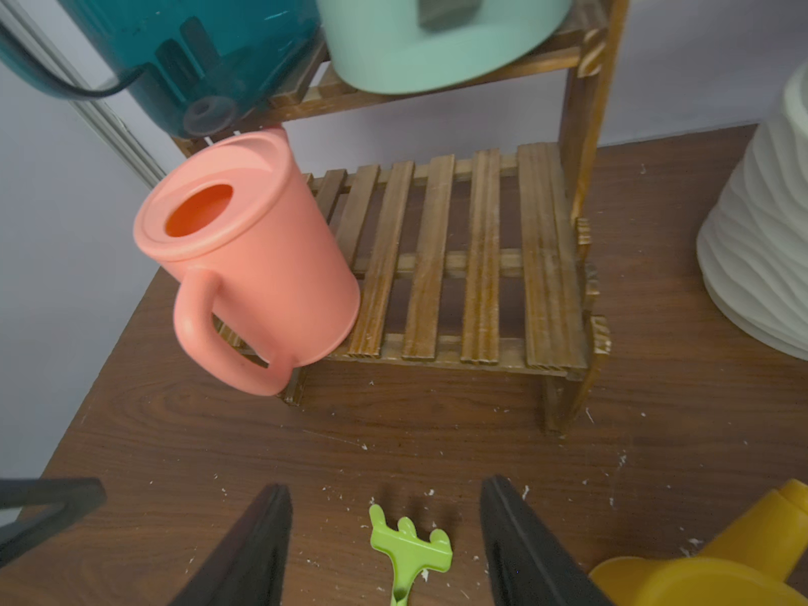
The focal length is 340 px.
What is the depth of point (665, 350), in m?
0.324
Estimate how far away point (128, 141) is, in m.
0.630
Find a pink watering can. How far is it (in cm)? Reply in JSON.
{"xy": [232, 228], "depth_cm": 16.5}
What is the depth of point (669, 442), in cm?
28.8
